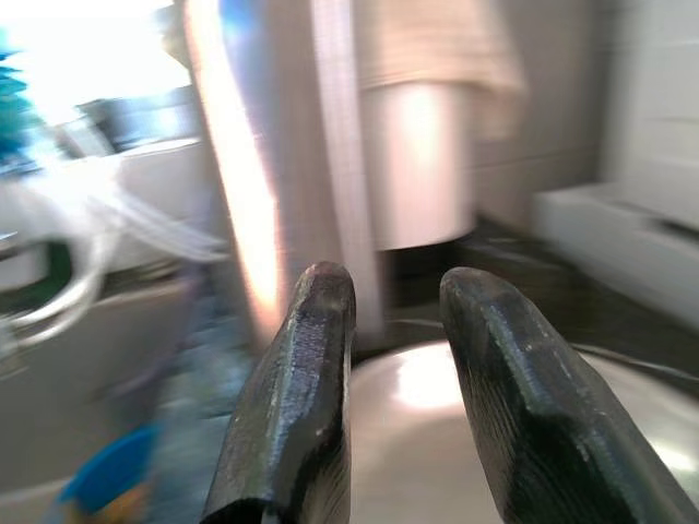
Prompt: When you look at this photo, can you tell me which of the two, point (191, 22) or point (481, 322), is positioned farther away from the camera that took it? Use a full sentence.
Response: Depth comparison of point (191, 22) and point (481, 322): the farther is point (191, 22).

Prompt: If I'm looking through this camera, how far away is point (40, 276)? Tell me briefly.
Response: Point (40, 276) lies at roughly 0.348 m from the camera.

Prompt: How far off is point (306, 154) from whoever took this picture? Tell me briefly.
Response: The camera depth at point (306, 154) is 0.243 m.

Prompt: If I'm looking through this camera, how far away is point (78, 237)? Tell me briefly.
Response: The range from the camera to point (78, 237) is 0.348 m.

